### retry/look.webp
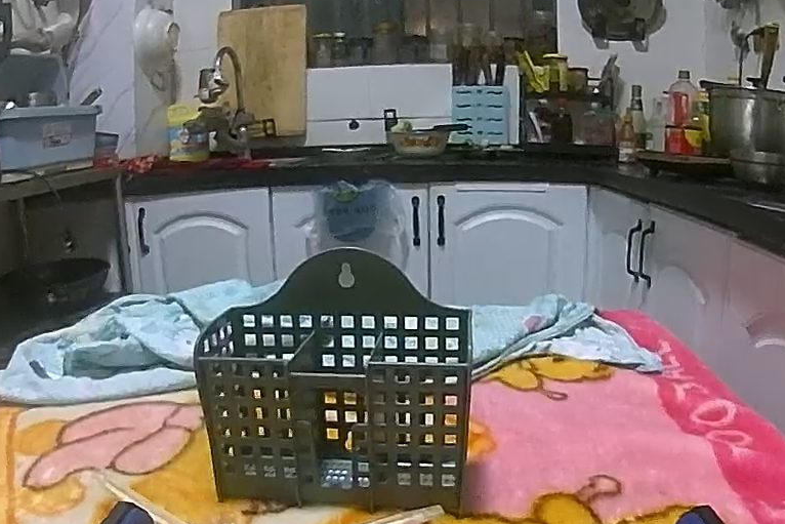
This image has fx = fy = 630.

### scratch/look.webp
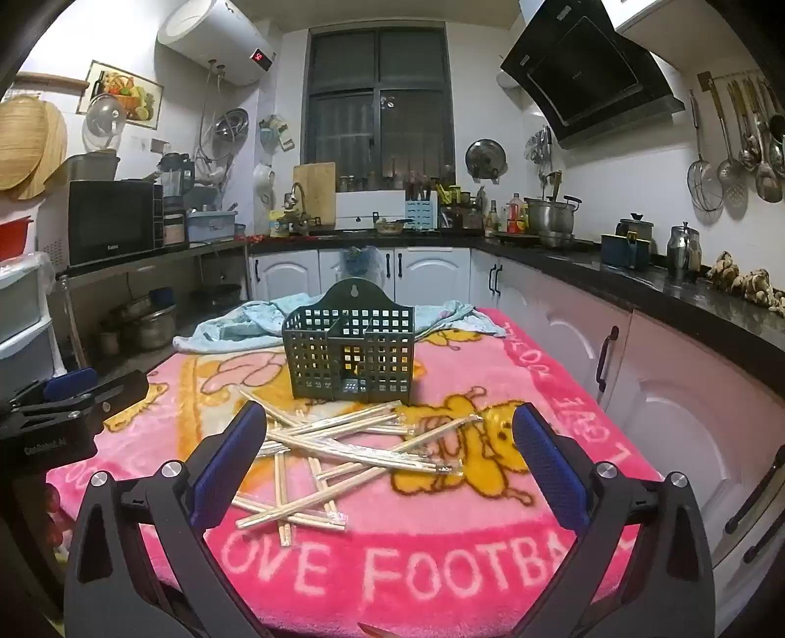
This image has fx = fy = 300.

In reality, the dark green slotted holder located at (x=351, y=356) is 18 cm wide.
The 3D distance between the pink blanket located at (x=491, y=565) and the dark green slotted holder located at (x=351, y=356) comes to 31 cm.
